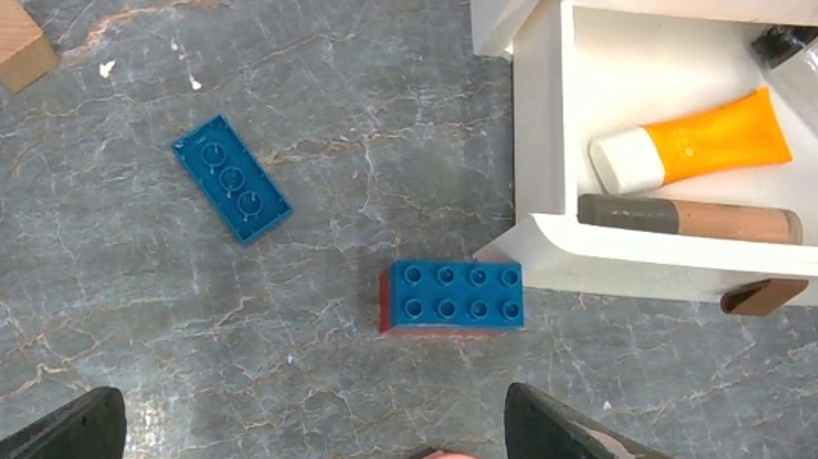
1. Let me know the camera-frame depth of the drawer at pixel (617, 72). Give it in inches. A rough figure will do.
15 in
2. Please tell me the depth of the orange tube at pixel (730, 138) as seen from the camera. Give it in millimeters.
360 mm
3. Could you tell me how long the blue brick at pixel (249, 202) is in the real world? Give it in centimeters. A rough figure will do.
6 cm
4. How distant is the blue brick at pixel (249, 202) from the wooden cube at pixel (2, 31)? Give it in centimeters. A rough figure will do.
14 cm
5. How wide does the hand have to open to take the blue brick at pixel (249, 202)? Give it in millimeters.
31 mm
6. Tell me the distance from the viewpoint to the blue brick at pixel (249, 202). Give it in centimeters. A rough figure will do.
35 cm
